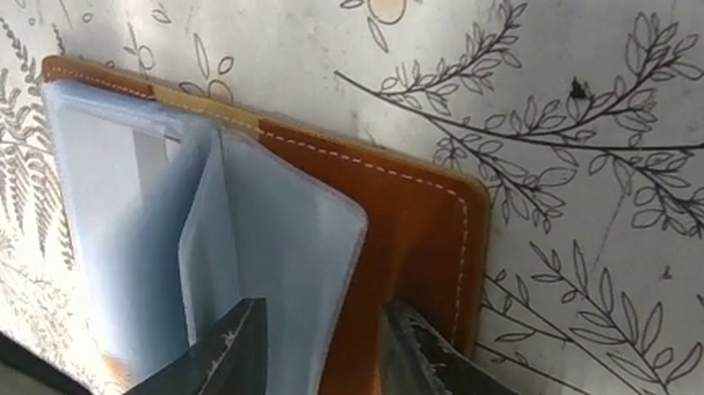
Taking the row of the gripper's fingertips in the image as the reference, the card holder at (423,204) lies above it.
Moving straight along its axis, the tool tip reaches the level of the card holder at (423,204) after 0.9 centimeters.
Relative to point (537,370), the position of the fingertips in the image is higher.
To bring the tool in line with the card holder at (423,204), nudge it right.
